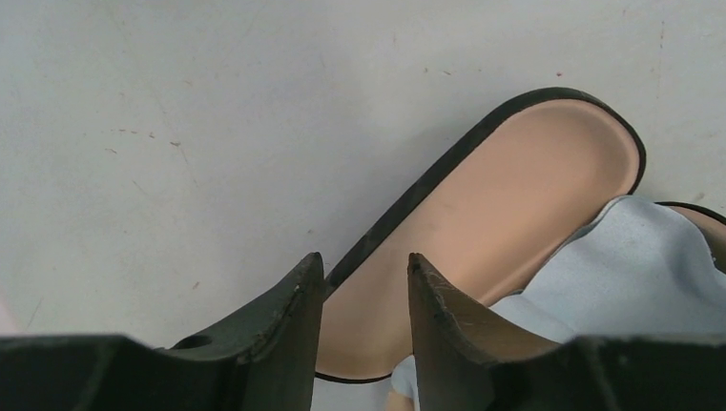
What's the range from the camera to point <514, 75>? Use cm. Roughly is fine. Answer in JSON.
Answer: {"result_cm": 15}
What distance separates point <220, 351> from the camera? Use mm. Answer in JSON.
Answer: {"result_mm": 62}
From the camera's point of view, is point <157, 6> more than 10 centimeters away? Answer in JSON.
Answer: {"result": true}
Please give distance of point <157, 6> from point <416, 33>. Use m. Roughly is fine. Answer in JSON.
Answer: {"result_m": 0.15}
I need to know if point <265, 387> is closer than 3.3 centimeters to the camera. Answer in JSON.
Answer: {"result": false}
